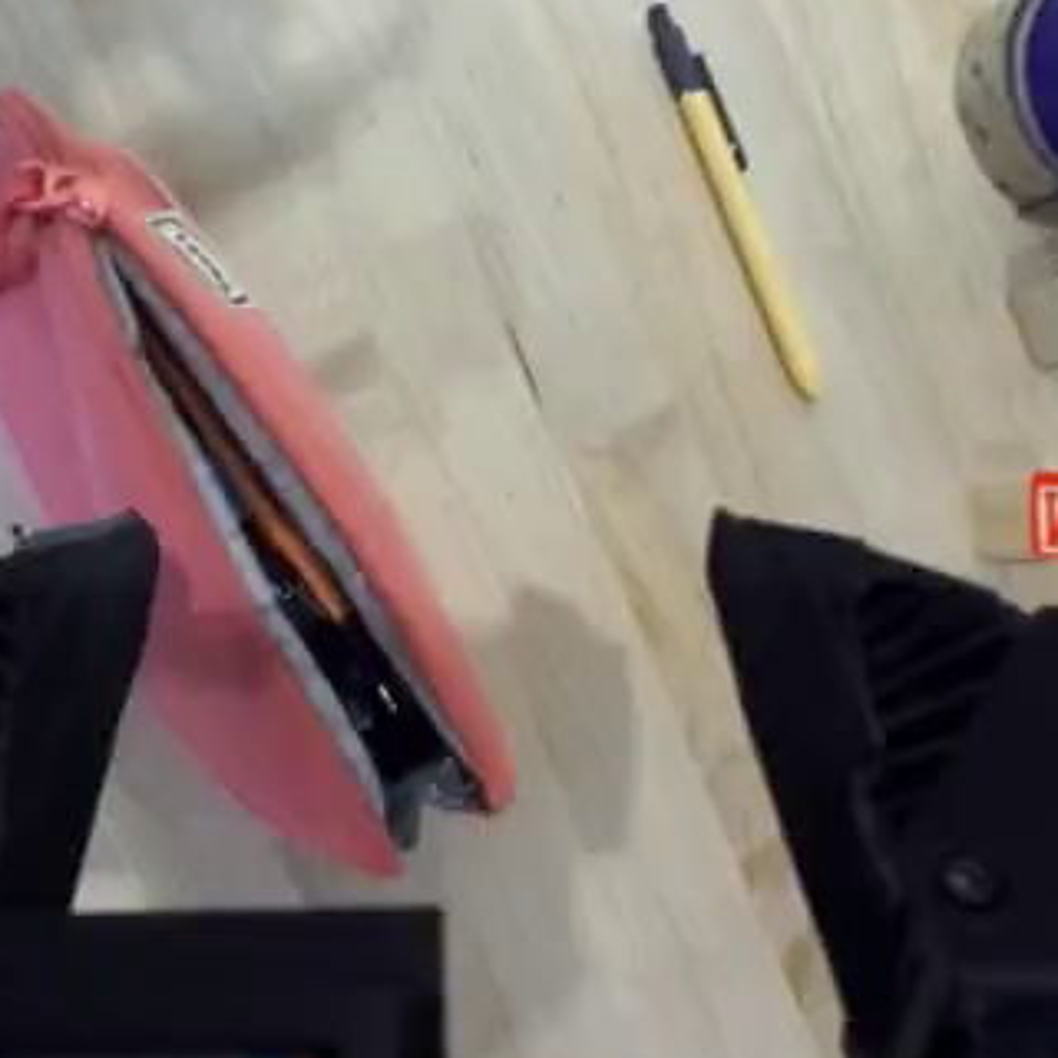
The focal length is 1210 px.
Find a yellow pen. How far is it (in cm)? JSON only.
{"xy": [686, 67], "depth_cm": 41.8}
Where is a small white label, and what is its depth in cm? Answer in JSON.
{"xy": [170, 226], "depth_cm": 31.1}
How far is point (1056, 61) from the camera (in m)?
0.410
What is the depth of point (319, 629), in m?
0.312
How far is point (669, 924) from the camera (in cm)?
40.1
